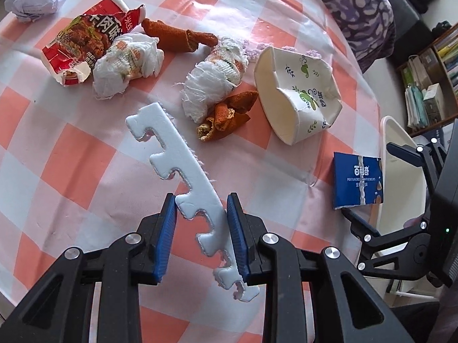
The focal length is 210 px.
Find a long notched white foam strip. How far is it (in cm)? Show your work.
Position in the image: (151, 120)
Edges: (181, 212), (216, 192)
Size in pixels = √((216 - 181)² + (212 - 192)²) = 40 px
Physical size ≈ 2.3 cm
Depth = focal length · physical size / size in pixels = 210 · 2.3 / 40 = 12.1 cm
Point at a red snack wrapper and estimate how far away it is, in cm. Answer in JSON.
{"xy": [70, 56], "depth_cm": 13.2}
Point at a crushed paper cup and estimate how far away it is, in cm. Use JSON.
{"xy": [298, 90], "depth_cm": 17.0}
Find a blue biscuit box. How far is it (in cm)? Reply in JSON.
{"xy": [357, 182], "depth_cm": 16.7}
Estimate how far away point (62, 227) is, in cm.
13.1
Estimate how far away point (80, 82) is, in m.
0.161
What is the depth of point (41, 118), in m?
0.147
